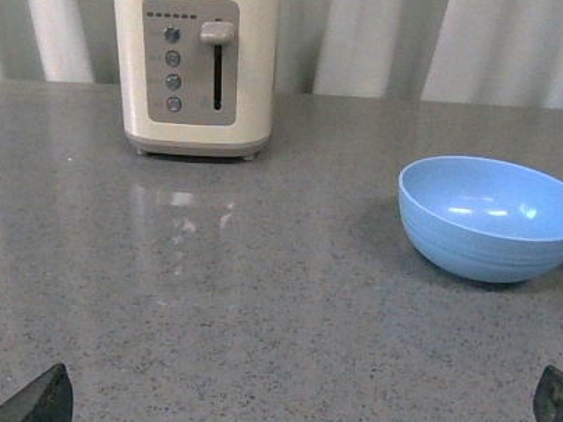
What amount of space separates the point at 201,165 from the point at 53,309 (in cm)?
25.6

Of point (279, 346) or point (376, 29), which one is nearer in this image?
point (279, 346)

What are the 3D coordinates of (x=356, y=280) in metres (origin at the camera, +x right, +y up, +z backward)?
(0.052, -0.049, -0.391)

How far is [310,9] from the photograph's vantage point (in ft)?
2.577

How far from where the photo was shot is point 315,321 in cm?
34.6

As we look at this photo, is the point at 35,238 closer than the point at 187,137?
Yes

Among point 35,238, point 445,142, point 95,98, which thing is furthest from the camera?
point 95,98

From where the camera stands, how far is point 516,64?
809 mm

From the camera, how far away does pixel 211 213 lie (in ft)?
1.540

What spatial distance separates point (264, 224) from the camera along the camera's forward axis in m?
0.457

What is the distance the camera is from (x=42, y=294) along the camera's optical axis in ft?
1.150

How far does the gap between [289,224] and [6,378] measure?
0.814 ft

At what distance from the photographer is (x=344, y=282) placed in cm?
38.8

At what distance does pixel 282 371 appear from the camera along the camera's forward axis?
0.995 ft

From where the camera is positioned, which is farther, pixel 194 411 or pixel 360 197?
pixel 360 197

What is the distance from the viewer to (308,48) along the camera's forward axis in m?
0.808

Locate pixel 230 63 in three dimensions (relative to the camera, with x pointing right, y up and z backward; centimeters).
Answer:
(-4.6, 13.0, -50.5)

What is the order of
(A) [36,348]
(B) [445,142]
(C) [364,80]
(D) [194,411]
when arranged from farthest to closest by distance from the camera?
(C) [364,80]
(B) [445,142]
(A) [36,348]
(D) [194,411]

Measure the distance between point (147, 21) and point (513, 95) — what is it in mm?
559

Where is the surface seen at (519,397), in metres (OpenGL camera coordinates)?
(0.129, -0.101, -0.300)

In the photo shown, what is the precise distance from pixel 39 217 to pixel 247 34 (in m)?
0.236

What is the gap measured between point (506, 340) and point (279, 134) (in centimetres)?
38.5

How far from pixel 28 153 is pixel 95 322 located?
30.3 centimetres
